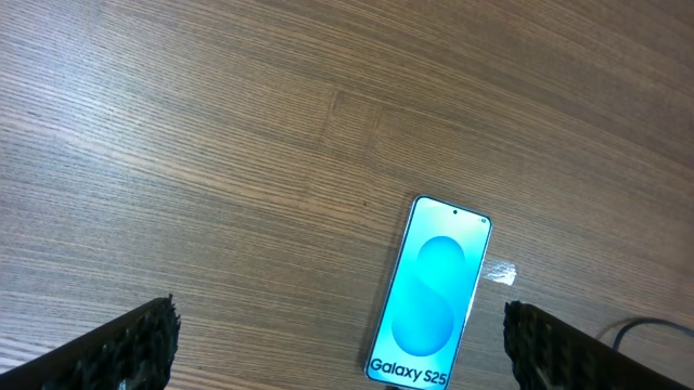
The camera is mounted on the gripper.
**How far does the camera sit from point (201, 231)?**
It's roughly 24.7 cm from the lens.

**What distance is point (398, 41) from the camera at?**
Close to 28.3 cm.

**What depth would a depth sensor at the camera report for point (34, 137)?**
I'd estimate 22.6 cm.

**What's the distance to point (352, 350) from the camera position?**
It's 26.9 cm away.

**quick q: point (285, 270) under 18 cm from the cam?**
No.

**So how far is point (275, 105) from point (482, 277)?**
Around 21.7 cm, point to point.

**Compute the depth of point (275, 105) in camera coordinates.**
Depth: 26.1 cm.

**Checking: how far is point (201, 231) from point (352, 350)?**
Looks like 14.4 cm.

